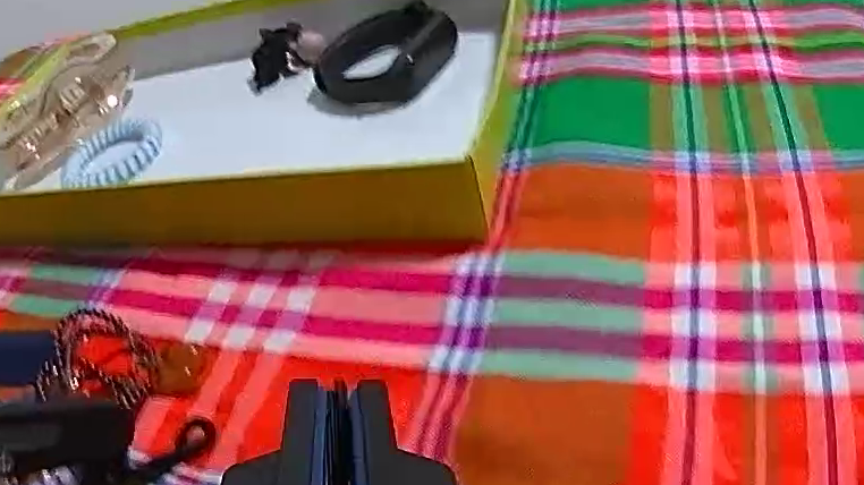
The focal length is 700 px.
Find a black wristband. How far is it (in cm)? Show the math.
Pixel: (420, 31)
Edge pixels: (322, 92), (456, 25)
Span in the image = √((456 - 322)² + (92 - 25)²) = 150 px
Physical span ≈ 6.5 cm
Depth = focal length × physical span / span in the image = 700 × 6.5 / 150 = 30.3 cm
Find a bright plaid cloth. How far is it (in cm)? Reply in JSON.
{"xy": [709, 348], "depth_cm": 15.5}
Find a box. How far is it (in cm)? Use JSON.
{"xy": [406, 179], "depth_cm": 20.2}
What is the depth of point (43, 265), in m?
0.282
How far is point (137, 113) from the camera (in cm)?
36.0
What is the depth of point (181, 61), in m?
0.382
